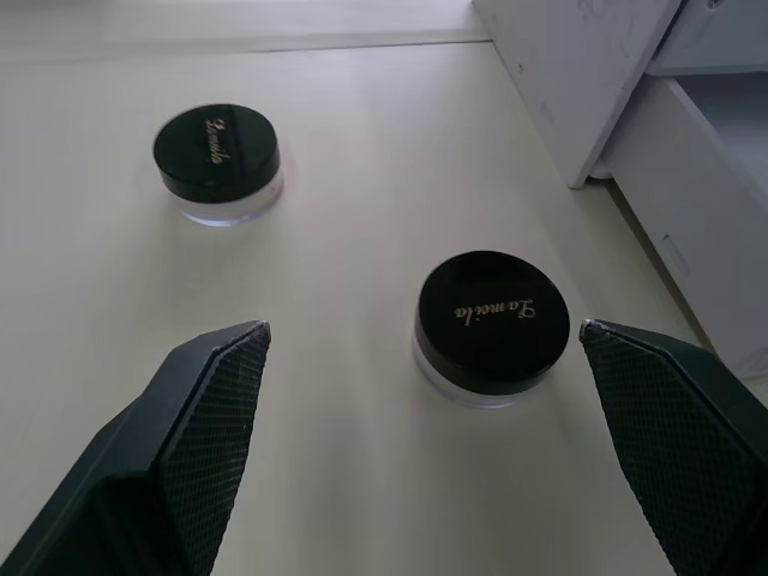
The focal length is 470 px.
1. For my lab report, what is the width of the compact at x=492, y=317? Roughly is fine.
around 5 cm
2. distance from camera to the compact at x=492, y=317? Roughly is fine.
around 15 cm
